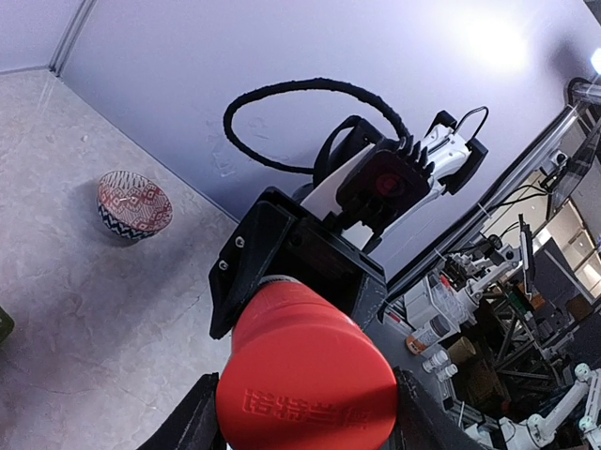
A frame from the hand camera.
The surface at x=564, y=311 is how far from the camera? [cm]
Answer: 269.6 centimeters
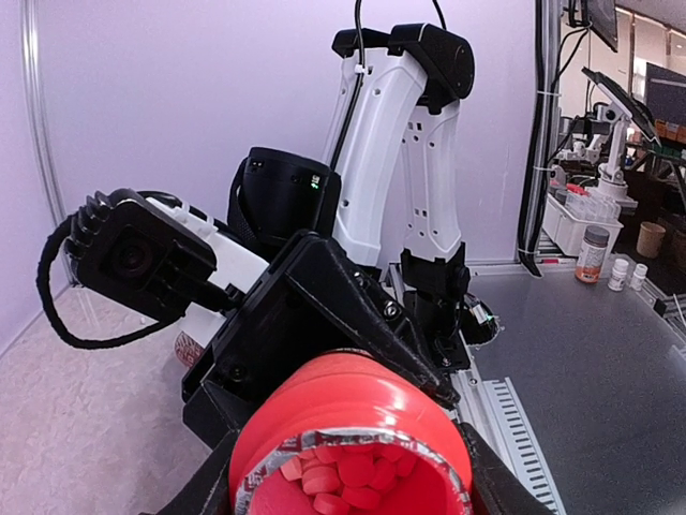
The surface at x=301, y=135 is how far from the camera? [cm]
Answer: 64.3 centimeters
